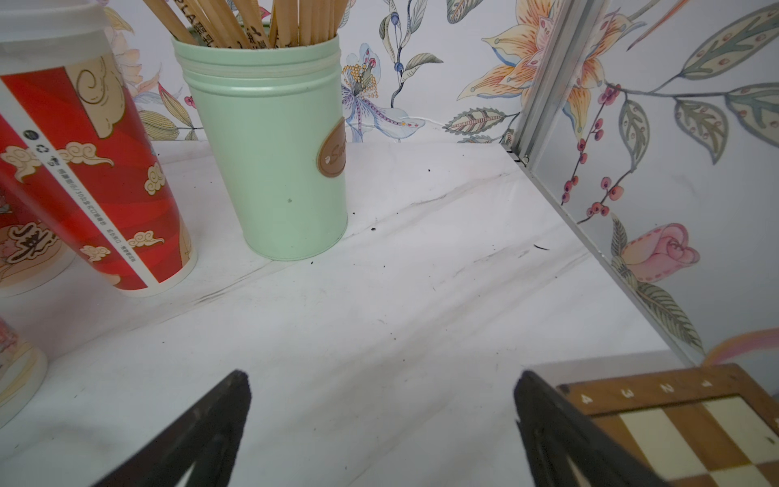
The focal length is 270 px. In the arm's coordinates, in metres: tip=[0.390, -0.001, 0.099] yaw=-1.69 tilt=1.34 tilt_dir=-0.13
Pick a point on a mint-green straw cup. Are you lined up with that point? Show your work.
Mint-green straw cup: pixel (266, 95)
Going straight down, the gripper lands at: (374, 460)
Error right in the picture ≈ -0.072 m
Error up in the picture ≈ 0.130 m
Picture right, in the arm's axes = (cos(yaw), sin(yaw)) = (cos(-1.69), sin(-1.69)) = (-0.119, -0.993)
Picture up, in the arm's axes = (-sin(yaw), cos(yaw)) = (0.993, -0.119)
Move = error right * picture right + error up * picture up = -0.072 * (-0.119, -0.993) + 0.130 * (0.993, -0.119) = (0.138, 0.056) m
Target = tip + move = (0.390, -0.001) + (0.138, 0.056) = (0.528, 0.055) m
Length of the move = sqrt(0.138^2 + 0.056^2) = 0.149 m
Lined up (within 0.02 m)? 0.149 >= 0.02, so no
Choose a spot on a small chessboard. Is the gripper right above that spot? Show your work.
Small chessboard: pixel (693, 421)
Going straight down, the gripper lands at: (374, 460)
Error right in the picture ≈ 0.172 m
Error up in the picture ≈ 0.014 m
Picture right, in the arm's axes = (cos(yaw), sin(yaw)) = (cos(-1.69), sin(-1.69)) = (-0.119, -0.993)
Picture up, in the arm's axes = (-sin(yaw), cos(yaw)) = (0.993, -0.119)
Move = error right * picture right + error up * picture up = 0.172 * (-0.119, -0.993) + 0.014 * (0.993, -0.119) = (-0.007, -0.172) m
Target = tip + move = (0.390, -0.001) + (-0.007, -0.172) = (0.383, -0.173) m
Length of the move = sqrt((-0.007)^2 + (-0.172)^2) = 0.172 m
Lined up (within 0.02 m)? 0.172 >= 0.02, so no
